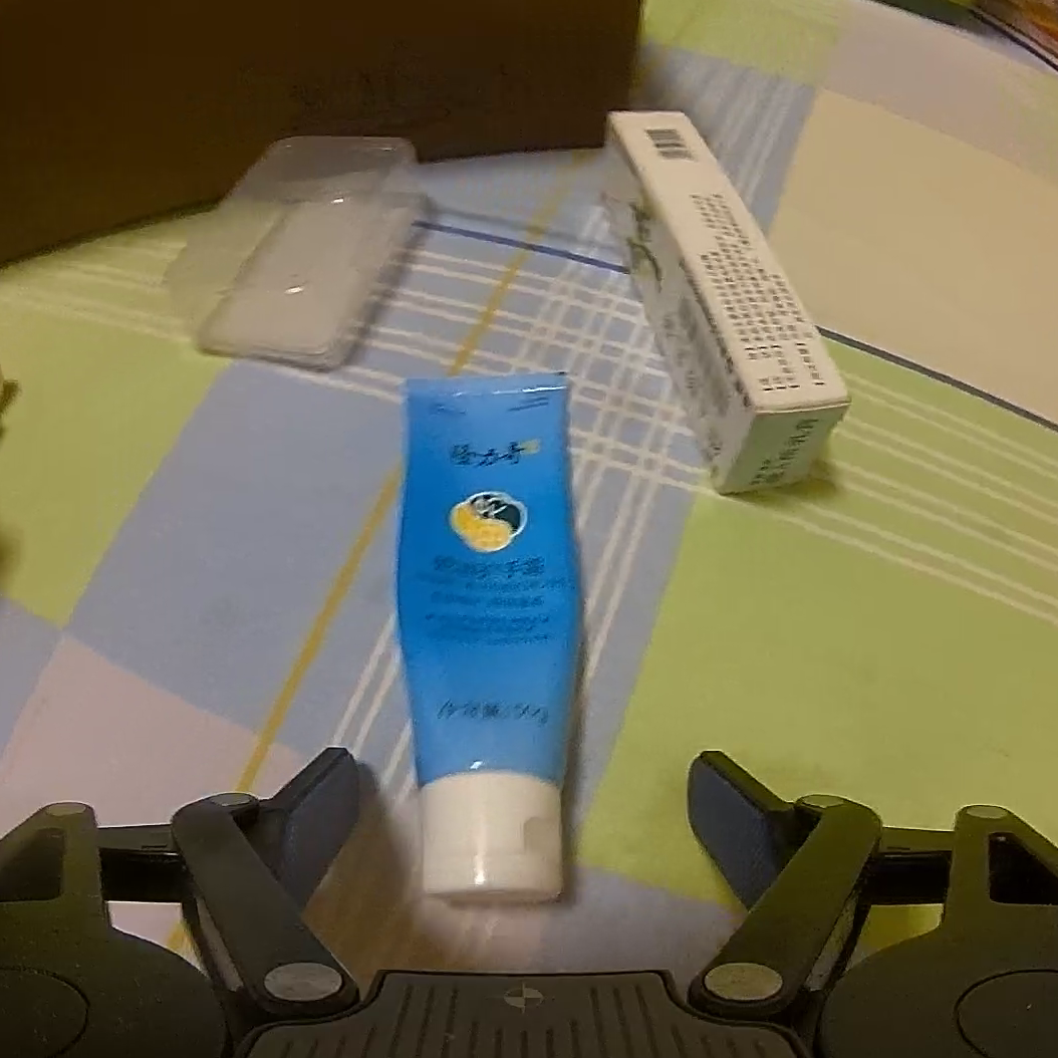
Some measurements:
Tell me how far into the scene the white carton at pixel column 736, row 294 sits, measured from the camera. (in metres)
Roughly 0.17 metres from the viewpoint.
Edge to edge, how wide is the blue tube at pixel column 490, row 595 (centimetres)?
It measures about 4 centimetres.
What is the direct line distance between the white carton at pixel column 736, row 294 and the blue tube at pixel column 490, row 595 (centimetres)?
Just about 10 centimetres.
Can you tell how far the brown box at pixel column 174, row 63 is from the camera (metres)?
Around 0.19 metres.
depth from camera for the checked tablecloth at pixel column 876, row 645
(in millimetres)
It's roughly 178 millimetres from the lens.
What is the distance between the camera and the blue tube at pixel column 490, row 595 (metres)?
I'd say 0.17 metres.
